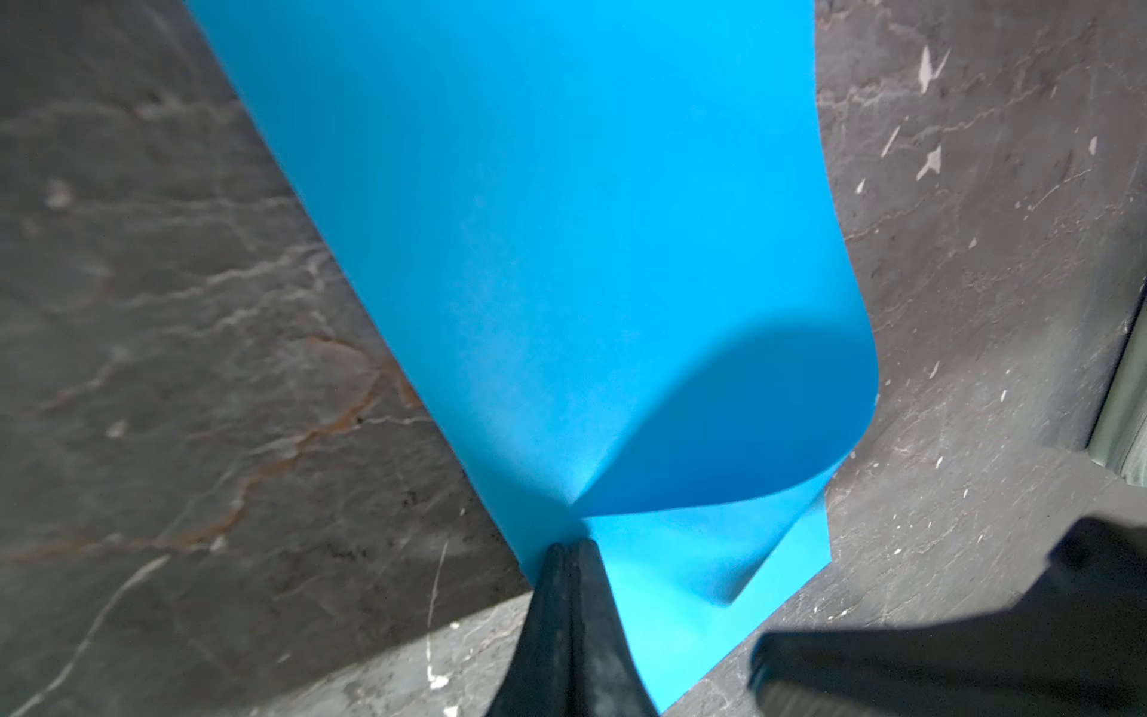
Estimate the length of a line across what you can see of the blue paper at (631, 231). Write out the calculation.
Physical span ≈ 9.7 cm
Endpoints: (404, 368), (817, 120)
Apparent span = √((817 − 404)² + (368 − 120)²) = 482 px
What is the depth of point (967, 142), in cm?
11.7
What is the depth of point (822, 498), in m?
0.144
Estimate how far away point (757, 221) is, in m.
0.089
